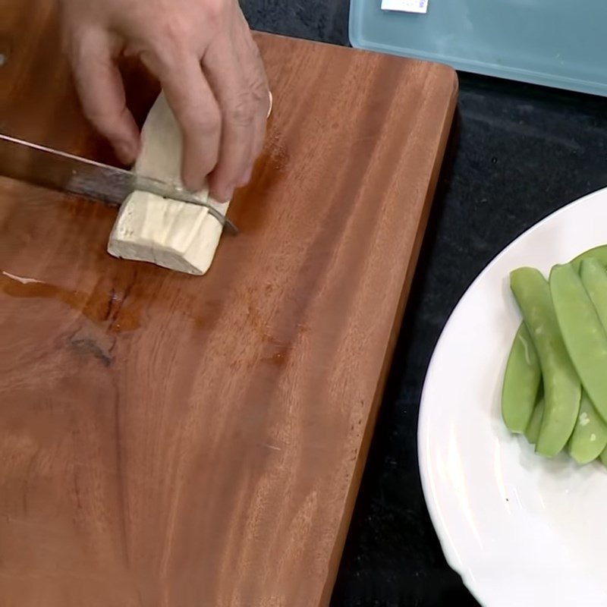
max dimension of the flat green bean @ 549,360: 8 centimetres
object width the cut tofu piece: 5 centimetres
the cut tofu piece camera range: 56 centimetres
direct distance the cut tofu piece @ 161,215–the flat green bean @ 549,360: 19 centimetres
